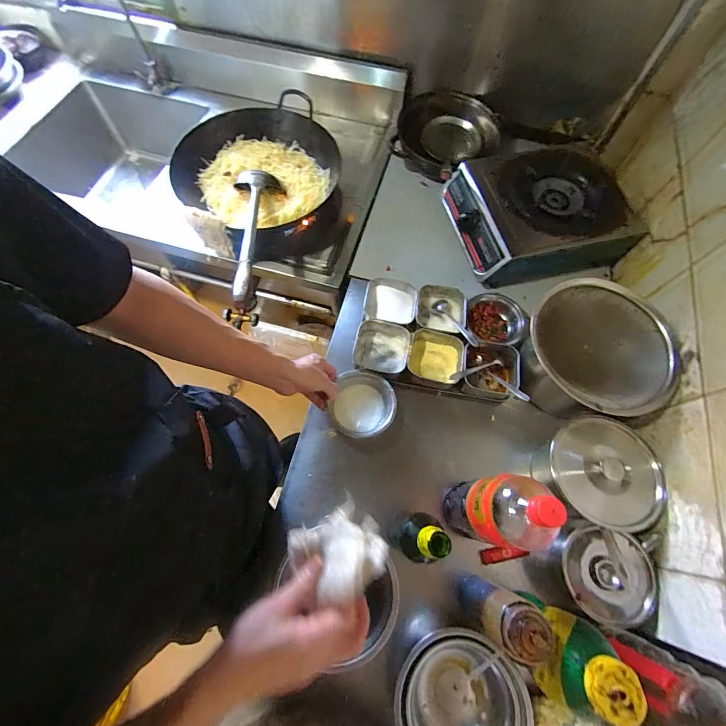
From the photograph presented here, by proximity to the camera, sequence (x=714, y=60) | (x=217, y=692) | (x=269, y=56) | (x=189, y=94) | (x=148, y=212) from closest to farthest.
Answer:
(x=217, y=692) < (x=714, y=60) < (x=269, y=56) < (x=189, y=94) < (x=148, y=212)

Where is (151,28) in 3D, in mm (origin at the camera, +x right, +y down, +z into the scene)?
(-667, -1055, 1103)

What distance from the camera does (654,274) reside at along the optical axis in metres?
0.722

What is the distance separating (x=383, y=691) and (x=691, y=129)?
1.212 meters

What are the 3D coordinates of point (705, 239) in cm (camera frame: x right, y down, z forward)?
(59.6, -21.6, 60.9)

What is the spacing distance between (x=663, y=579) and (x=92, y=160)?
6.934 feet

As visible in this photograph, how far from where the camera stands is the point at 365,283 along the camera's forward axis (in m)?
0.809

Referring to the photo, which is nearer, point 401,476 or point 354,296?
point 401,476

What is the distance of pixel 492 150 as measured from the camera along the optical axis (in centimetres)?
109.9

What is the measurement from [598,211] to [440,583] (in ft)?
2.791

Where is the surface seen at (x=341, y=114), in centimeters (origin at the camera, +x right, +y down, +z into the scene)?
(-6.8, -76.4, 107.4)

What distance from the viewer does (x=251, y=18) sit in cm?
103.3

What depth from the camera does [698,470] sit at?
518 millimetres

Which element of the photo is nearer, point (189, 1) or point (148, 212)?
point (189, 1)

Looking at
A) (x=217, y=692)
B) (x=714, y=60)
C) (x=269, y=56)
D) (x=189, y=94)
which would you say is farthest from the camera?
(x=189, y=94)

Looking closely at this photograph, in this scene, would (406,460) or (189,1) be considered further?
(189,1)

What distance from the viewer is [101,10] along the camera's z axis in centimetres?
111.3

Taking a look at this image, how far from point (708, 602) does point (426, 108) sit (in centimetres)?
118.8

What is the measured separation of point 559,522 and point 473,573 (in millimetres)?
328

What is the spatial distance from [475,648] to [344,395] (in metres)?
0.446

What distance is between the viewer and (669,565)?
20.41 inches

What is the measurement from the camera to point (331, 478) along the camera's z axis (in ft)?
2.135

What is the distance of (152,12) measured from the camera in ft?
3.545
